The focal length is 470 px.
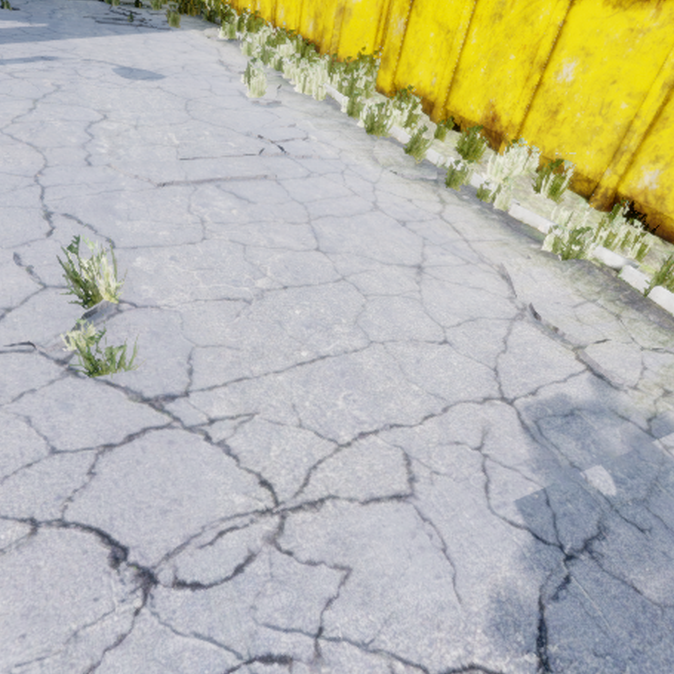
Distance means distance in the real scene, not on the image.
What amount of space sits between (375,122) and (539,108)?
2396 millimetres

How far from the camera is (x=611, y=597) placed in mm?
2230

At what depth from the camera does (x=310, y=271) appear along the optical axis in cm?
390

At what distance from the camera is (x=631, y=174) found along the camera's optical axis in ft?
19.9

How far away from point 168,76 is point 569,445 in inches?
338

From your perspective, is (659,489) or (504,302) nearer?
(659,489)

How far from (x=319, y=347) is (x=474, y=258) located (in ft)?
7.36

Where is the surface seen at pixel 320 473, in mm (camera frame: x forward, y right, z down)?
(2417, -87, 683)

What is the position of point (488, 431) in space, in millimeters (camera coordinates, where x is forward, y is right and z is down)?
(2878, 887, 555)

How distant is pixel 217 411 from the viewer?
259 cm

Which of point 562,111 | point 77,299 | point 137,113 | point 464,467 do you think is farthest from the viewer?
point 562,111

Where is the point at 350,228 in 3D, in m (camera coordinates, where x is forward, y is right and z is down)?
(4.66, 0.12, -1.08)

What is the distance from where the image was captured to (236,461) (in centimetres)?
237

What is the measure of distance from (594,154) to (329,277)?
187 inches

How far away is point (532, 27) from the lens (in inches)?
270

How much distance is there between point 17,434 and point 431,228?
411 cm

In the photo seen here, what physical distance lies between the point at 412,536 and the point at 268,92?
322 inches

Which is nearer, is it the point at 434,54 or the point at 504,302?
the point at 504,302

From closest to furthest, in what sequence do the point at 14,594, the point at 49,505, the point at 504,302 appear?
the point at 14,594 < the point at 49,505 < the point at 504,302

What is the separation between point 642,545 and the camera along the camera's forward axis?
248 cm

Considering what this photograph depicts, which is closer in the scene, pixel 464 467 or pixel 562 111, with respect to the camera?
pixel 464 467

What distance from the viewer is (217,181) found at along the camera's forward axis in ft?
16.3

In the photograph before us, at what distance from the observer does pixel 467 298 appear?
404cm
